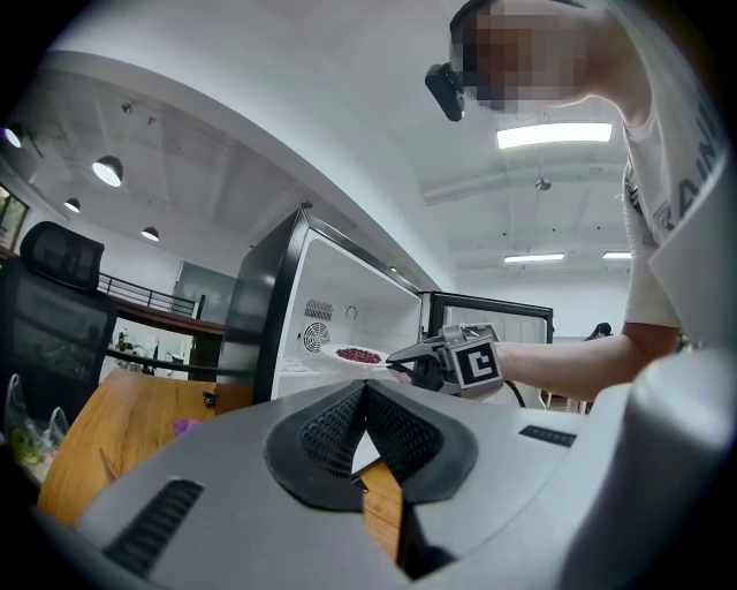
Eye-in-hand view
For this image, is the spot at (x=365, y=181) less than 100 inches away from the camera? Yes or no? Yes
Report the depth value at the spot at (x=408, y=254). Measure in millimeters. ~2170 millimeters
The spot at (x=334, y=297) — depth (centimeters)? ~50.6 centimeters
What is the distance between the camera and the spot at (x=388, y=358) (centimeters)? ~29.5 centimeters
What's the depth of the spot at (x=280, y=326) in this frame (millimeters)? ~184 millimeters
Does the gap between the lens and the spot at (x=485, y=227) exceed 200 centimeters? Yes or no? Yes
